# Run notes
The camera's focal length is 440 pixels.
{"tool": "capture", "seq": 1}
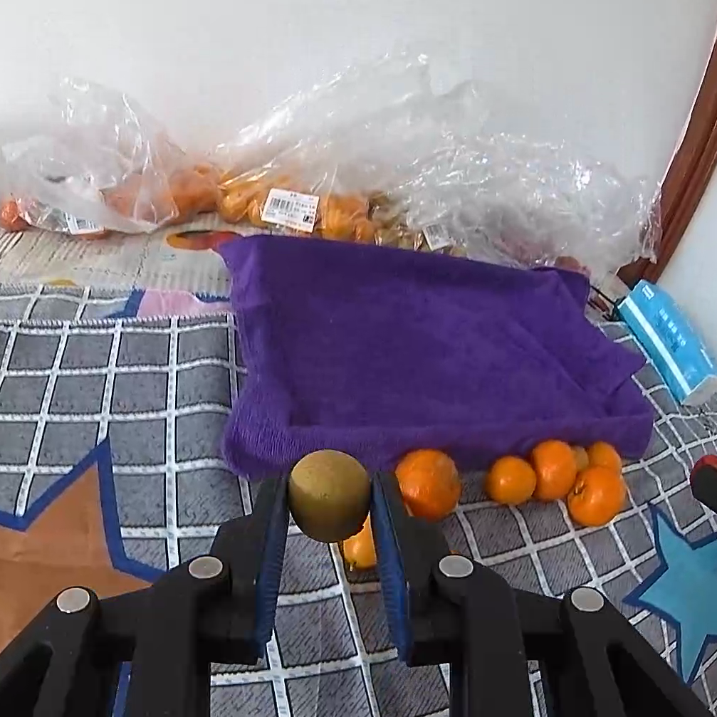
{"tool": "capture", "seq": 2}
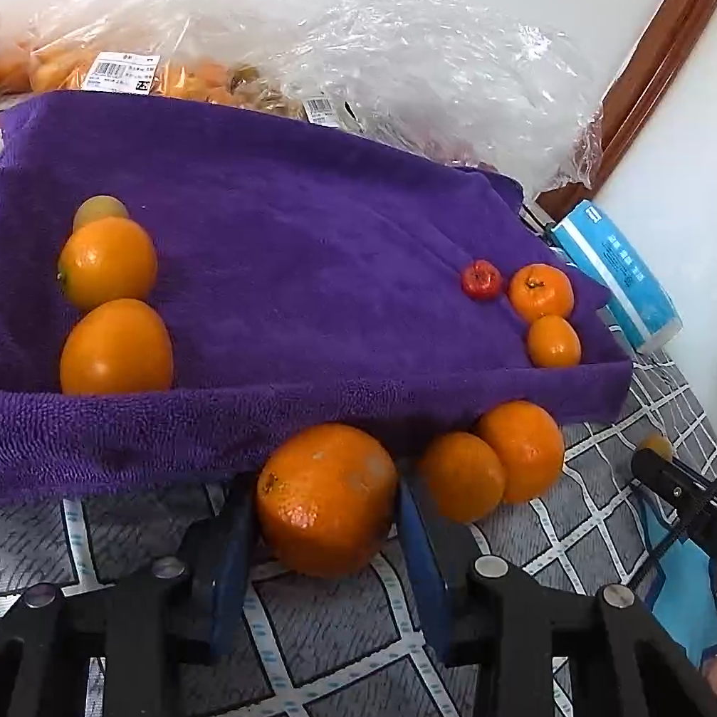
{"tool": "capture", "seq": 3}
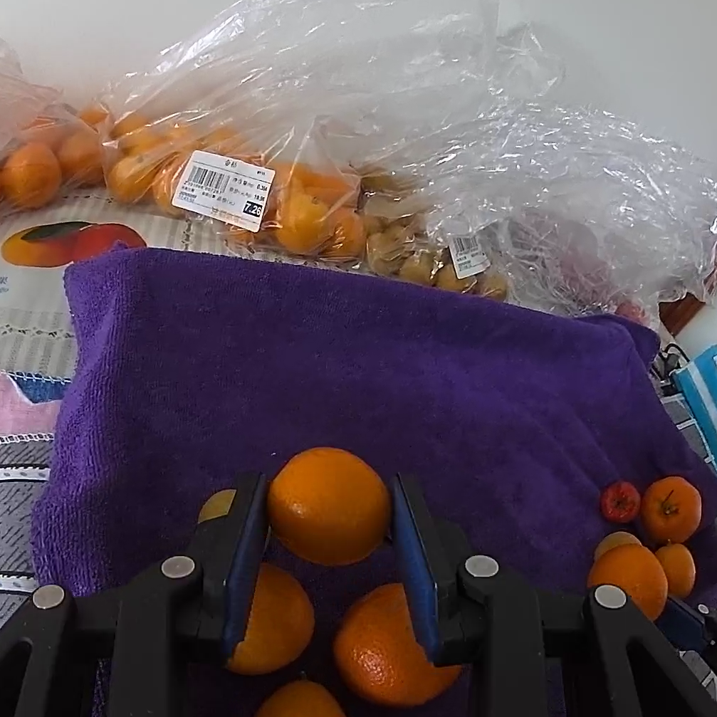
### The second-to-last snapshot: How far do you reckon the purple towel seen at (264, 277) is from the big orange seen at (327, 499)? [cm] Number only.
11.3

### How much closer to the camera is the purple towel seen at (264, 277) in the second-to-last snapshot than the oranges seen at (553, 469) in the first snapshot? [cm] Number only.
6.5

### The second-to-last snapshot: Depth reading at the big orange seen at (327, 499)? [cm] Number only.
9.9

